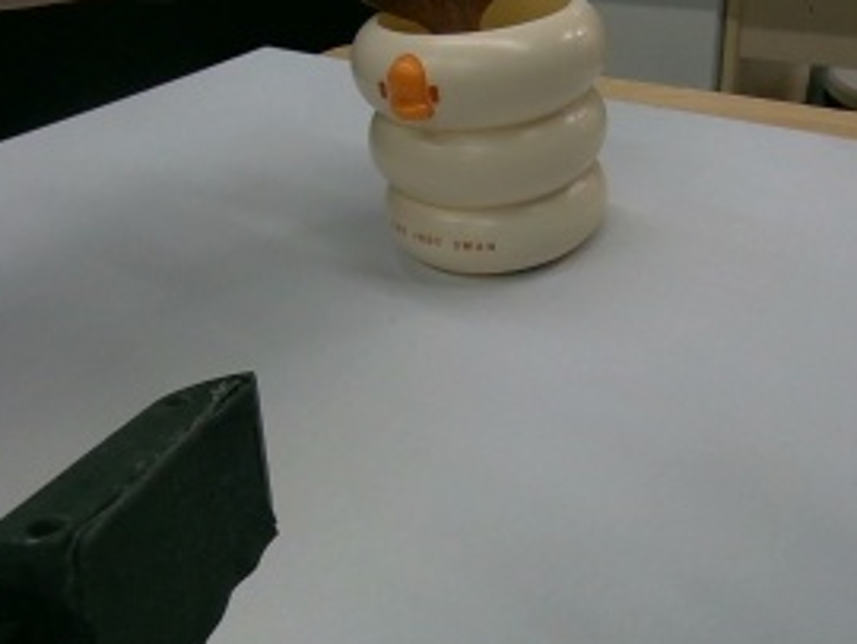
how wide the cup is? I need it in millimetres.
=> The real-world width of the cup is close to 96 millimeters.
